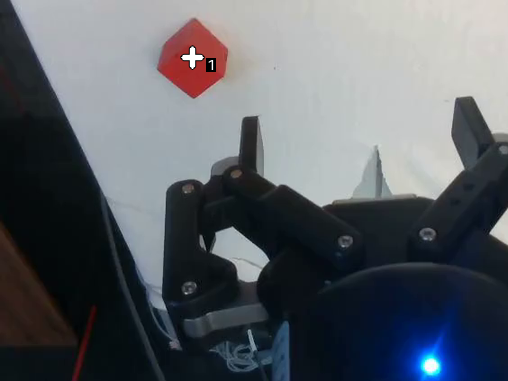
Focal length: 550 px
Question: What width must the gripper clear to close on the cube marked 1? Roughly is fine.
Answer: 7 cm

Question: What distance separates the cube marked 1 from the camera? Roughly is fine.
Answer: 54 cm

